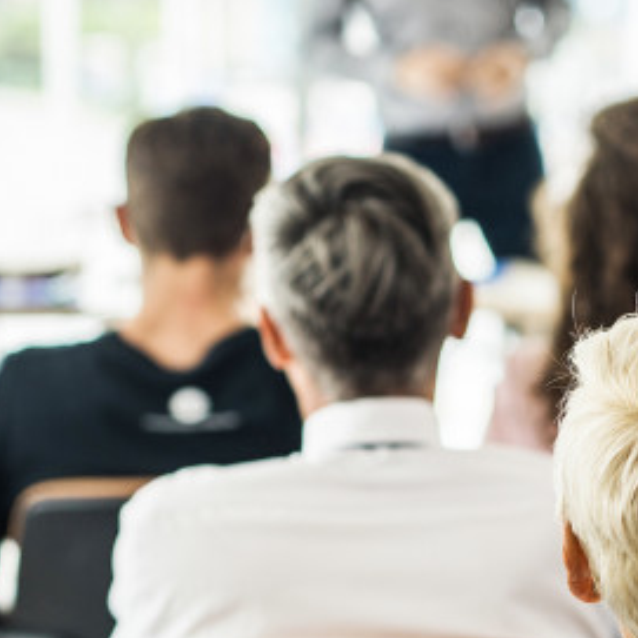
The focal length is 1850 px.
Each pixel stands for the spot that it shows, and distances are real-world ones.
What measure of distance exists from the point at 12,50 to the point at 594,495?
5.37 meters

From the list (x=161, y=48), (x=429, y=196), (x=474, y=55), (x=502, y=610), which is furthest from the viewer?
(x=161, y=48)

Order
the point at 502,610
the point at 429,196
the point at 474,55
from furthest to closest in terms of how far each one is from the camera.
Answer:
the point at 474,55 > the point at 429,196 > the point at 502,610

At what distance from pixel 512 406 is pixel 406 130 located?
270cm

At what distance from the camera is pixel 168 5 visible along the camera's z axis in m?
6.52

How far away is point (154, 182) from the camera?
2907 millimetres

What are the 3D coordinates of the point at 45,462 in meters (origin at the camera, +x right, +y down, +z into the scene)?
(-0.41, 0.21, 2.78)

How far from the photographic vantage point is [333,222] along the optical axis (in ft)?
7.79

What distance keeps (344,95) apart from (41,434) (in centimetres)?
399

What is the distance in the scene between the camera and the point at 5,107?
6484 mm

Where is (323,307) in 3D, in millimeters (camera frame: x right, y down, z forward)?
(6, -15, 2335)

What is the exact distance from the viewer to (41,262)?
4155 millimetres

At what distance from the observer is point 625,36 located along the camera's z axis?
21.8 ft

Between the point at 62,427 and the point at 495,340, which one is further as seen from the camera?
the point at 495,340

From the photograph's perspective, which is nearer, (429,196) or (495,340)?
(429,196)

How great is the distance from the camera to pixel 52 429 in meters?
2.77

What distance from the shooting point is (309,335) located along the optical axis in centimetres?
234

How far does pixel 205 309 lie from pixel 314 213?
522mm

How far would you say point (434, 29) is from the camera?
5.59 m

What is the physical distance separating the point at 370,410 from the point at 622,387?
2.97 feet

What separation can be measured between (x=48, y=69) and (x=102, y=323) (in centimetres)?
258

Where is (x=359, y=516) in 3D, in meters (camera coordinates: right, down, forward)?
(0.04, 0.22, 2.05)

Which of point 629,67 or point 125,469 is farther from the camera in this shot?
point 629,67
